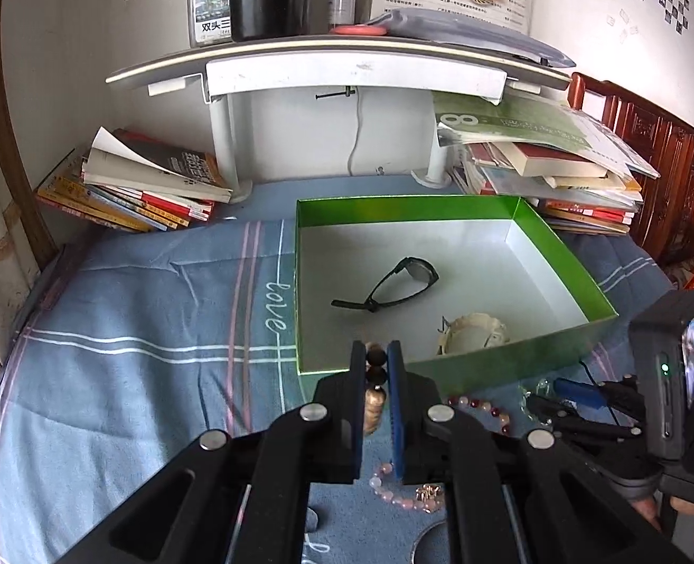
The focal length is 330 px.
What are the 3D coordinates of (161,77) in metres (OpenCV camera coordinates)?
(-0.155, -0.161, 0.191)

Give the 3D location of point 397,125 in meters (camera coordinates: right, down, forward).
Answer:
(0.085, -0.275, 0.517)

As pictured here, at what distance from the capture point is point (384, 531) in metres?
0.174

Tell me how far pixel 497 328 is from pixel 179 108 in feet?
1.798

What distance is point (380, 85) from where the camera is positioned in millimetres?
214

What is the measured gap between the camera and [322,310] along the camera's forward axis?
0.316m

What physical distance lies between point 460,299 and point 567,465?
0.947 feet

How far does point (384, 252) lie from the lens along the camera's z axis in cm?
37.7

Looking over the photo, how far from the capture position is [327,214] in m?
0.344

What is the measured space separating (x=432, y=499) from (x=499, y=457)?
0.498 feet

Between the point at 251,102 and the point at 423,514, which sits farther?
the point at 251,102

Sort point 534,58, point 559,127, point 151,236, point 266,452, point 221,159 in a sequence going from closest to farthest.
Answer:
point 266,452
point 534,58
point 559,127
point 151,236
point 221,159

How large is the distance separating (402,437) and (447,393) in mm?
186

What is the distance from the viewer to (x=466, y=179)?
49.0 centimetres

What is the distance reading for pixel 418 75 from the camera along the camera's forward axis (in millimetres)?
210

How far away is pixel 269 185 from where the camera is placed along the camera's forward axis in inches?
20.43

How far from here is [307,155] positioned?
537 millimetres

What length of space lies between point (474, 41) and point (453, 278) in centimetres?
26.0

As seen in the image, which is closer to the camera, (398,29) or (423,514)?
(423,514)

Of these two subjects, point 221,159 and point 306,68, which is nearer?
point 306,68

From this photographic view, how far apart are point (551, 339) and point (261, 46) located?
31.0 cm

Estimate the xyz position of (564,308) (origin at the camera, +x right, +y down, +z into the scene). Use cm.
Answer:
(23.3, 3.1, 29.0)

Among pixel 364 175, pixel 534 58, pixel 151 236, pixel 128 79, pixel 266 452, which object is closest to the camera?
pixel 266 452
